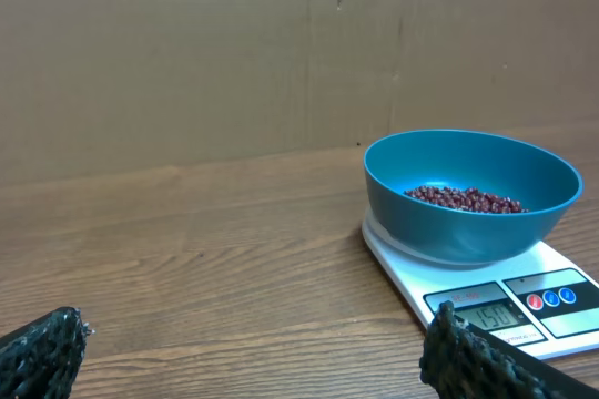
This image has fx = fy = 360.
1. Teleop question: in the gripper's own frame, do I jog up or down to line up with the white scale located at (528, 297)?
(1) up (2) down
(2) down
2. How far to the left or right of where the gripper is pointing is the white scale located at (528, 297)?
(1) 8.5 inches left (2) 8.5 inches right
(2) 8.5 inches right
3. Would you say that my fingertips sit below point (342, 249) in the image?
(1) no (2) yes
(2) yes
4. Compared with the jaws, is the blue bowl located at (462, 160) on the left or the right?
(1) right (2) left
(1) right
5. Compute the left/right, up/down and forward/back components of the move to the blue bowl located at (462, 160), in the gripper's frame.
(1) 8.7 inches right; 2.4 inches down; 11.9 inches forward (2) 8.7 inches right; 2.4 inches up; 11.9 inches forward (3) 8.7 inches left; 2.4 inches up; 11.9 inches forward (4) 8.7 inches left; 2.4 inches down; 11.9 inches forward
(1) 8.7 inches right; 2.4 inches down; 11.9 inches forward
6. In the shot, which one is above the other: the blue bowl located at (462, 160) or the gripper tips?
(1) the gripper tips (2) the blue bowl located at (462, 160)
(2) the blue bowl located at (462, 160)
